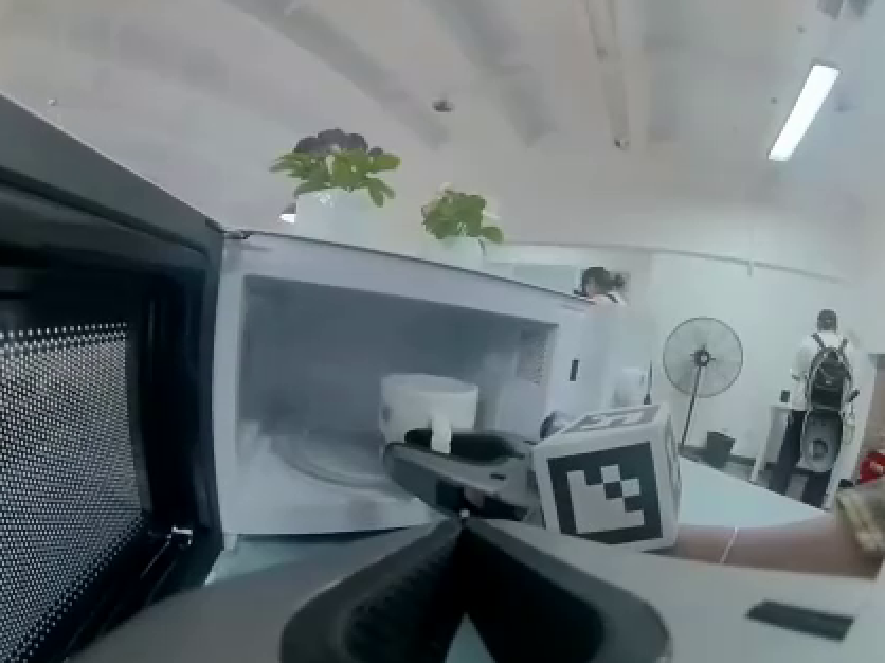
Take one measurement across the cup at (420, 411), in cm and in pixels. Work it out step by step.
Physical span ≈ 9.2 cm
Opposite edges: (379, 405), (475, 419)
Span in pixels = √((475 − 379)² + (419 − 405)²) = 97 px
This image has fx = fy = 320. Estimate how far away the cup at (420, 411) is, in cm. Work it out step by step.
Distance = focal length × physical span / span in pixels = 320 × 9.2 / 97 = 30.4 cm
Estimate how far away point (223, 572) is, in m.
0.18
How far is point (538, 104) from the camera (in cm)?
292.1
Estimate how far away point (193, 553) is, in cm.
14.7
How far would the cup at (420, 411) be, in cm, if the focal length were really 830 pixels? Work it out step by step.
Distance = focal length × physical span / span in pixels = 830 × 9.2 / 97 = 78.7 cm
